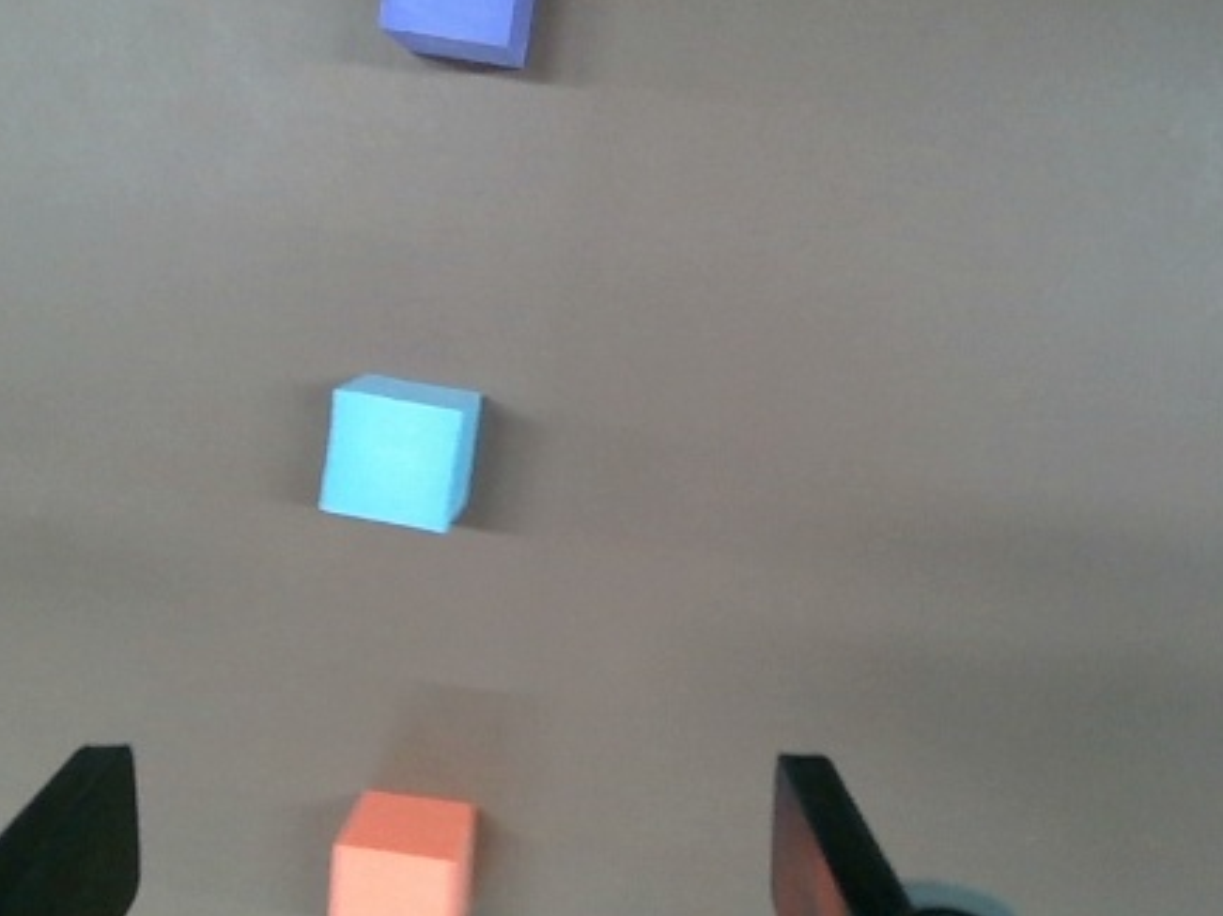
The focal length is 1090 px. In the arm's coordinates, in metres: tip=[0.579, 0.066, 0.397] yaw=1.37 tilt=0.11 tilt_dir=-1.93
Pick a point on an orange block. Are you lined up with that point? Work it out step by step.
Orange block: at (404, 883)
Going straight down, the gripper lands at: (593, 420)
Error right in the image ≈ -0.093 m
Error up in the image ≈ -0.226 m
Image right, in the arm's axes = (cos(yaw), sin(yaw)) = (cos(1.37), sin(1.37)) = (0.199, 0.980)
Image up, in the arm's axes = (-sin(yaw), cos(yaw)) = (-0.980, 0.199)
Move = error right * image right + error up * image up = -0.093 * (0.199, 0.980) + (-0.226) * (-0.980, 0.199) = (0.203, -0.136) m
Goal = tip + move = (0.579, 0.066) + (0.203, -0.136) = (0.782, -0.070) m
Distance to move = sqrt(0.203^2 + (-0.136)^2) = 0.244 m
Lined up (within 0.02 m)? 0.244 >= 0.02, so no
